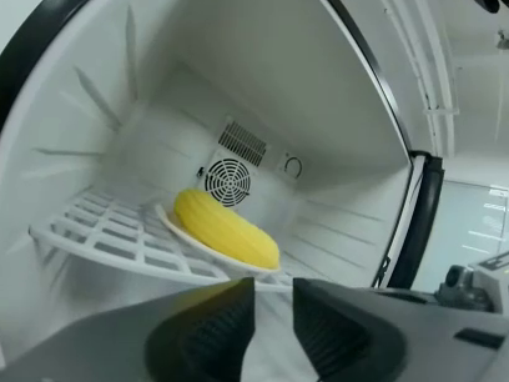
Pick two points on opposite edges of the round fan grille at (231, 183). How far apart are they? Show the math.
Actual span ≈ 7.9 cm
Opposite edges: (211, 166), (245, 195)
Apparent span = √((245 − 211)² + (195 − 166)²) = 45 px
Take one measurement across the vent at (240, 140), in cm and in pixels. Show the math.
Actual span ≈ 8.7 cm
Opposite edges: (224, 130), (264, 156)
Apparent span = √((264 − 224)² + (156 − 130)²) = 48 px
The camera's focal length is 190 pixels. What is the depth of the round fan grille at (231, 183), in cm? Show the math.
Depth = focal length × actual span ÷ apparent span = 190 × 7.9 ÷ 45 = 33.4 cm
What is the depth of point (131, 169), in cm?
22.2
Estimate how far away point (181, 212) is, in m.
0.20
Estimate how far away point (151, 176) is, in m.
0.24
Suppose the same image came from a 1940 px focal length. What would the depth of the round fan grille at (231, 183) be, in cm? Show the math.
Depth = focal length × actual span ÷ apparent span = 1940 × 7.9 ÷ 45 = 340.6 cm
